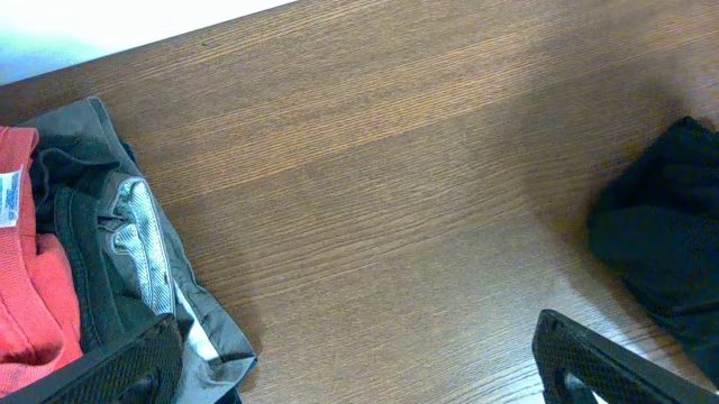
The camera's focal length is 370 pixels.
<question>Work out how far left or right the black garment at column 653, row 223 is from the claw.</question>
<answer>The side-to-side move that centers the gripper on the black garment at column 653, row 223 is 9.5 in right.</answer>
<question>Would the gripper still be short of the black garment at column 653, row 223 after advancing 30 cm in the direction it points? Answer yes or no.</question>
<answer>No</answer>
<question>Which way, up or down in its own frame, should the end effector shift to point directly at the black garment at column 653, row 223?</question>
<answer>In the end effector's frame, the vertical direction toward the black garment at column 653, row 223 is down.</answer>
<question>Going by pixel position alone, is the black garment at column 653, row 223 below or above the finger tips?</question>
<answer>The black garment at column 653, row 223 appears above the finger tips in the 2D image.</answer>
